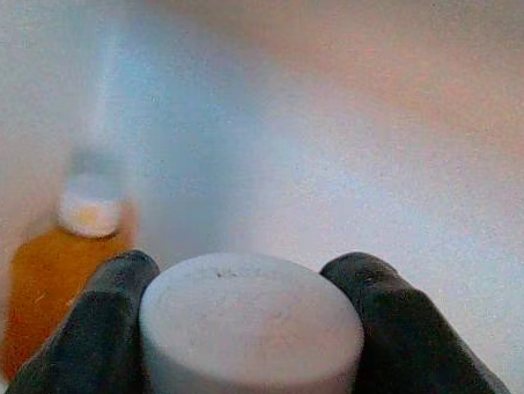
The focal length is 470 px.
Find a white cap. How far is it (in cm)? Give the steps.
Pixel: (251, 338)
Opposite edges: (144, 363), (356, 363)
Size in the image = 356 - 144 = 212 px
Real size ≈ 3.3 cm
Depth = focal length * real size / size in the image = 470 * 3.3 / 212 = 7.3 cm
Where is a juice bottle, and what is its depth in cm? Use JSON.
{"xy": [53, 264], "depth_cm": 20.9}
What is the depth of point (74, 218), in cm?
19.9
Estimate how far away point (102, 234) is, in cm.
20.6
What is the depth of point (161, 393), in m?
0.072
